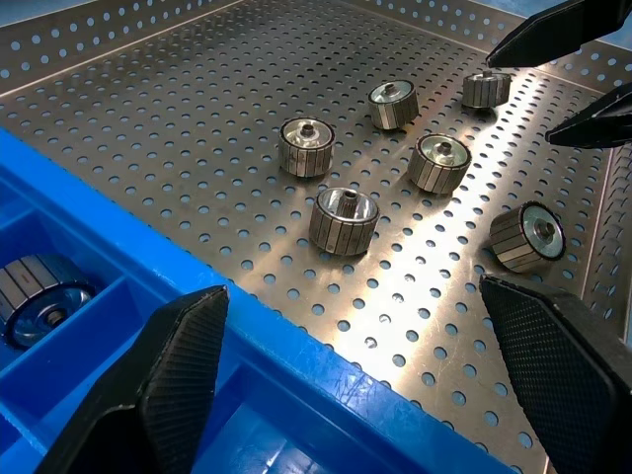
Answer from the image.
1. Depth reading at the surface at column 263, row 236, in cm?
Its depth is about 22.7 cm.
2. Depth reading at the surface at column 81, row 371, in cm?
Its depth is about 15.2 cm.
3. Depth reading at the surface at column 195, row 99, in cm?
Its depth is about 30.2 cm.
4. Depth reading at the surface at column 159, row 314, in cm?
Its depth is about 8.0 cm.
5. Depth reading at the surface at column 173, row 114, in cm?
Its depth is about 28.7 cm.
6. Depth reading at the surface at column 248, row 78, in cm?
Its depth is about 33.2 cm.
7. From the camera, how far is the surface at column 434, row 357, in cm?
The camera is 19.3 cm from the surface at column 434, row 357.
8. Based on this photo, what's the distance between the surface at column 263, row 236 and the surface at column 248, row 78, in cm?
I'd say 17.5 cm.
